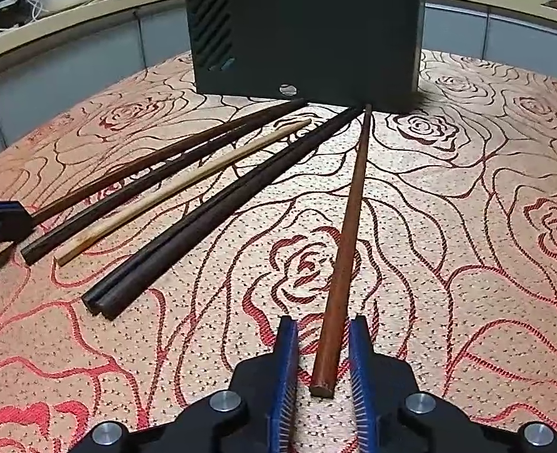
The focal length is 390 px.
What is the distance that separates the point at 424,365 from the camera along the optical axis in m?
0.117

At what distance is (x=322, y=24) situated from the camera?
0.274 meters

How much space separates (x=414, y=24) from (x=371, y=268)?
0.668 ft

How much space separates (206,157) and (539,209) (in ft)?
0.686

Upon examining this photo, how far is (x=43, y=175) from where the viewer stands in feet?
0.830

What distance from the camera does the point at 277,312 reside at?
5.57 inches

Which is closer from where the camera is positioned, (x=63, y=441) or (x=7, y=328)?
(x=63, y=441)

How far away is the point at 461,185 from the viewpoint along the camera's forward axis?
0.205 meters

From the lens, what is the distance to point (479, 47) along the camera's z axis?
0.902 meters

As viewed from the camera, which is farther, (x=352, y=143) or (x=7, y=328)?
(x=352, y=143)

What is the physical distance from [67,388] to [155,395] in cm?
3.7

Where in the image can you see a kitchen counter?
[64,22]

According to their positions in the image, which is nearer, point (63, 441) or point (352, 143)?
point (63, 441)

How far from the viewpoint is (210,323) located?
14.0 cm

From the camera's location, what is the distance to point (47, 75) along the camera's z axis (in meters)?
0.653

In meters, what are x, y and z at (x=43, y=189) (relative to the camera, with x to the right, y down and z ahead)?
(-0.167, -0.026, 0.235)

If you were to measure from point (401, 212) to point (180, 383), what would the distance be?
13.1 centimetres

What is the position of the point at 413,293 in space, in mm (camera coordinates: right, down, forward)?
(53, 27, 144)
